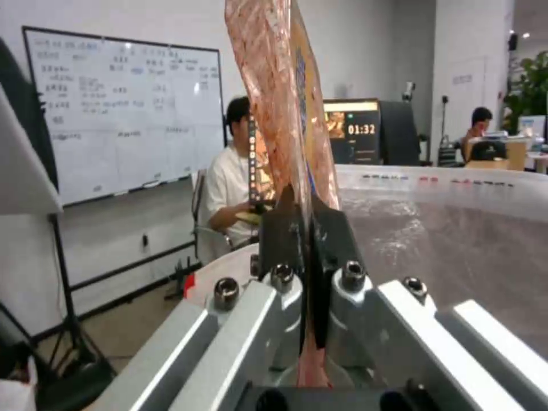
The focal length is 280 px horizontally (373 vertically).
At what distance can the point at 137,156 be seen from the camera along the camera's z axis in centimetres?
253.1

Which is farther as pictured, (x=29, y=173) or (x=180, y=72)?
(x=180, y=72)

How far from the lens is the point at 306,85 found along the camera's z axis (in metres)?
0.149

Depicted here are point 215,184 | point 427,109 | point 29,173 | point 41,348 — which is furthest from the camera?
point 427,109

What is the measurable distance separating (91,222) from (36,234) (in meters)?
0.370

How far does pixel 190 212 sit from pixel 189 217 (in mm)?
42

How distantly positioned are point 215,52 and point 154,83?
2.369ft

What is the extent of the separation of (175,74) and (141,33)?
378 mm

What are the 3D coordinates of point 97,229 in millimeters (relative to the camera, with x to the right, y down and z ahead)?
(-1556, 144, 2436)

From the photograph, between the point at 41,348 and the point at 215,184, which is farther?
the point at 41,348

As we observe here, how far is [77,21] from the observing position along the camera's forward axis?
7.092 feet

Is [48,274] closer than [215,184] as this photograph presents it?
No

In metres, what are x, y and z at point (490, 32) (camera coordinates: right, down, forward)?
(3.230, -1.955, 4.089)

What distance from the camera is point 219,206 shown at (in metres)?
1.799

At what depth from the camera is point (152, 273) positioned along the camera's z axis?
2768mm

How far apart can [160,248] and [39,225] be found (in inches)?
39.55

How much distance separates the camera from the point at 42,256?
2.178m

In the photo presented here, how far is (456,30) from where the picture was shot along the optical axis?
4363 mm

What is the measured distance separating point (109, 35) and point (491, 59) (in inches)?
197.12

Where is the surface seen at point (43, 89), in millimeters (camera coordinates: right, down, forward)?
(-1694, -652, 2019)

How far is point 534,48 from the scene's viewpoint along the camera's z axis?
421.0 centimetres

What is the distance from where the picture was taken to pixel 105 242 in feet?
8.190

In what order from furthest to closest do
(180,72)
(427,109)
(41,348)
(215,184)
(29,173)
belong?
(427,109) > (180,72) > (41,348) > (215,184) > (29,173)
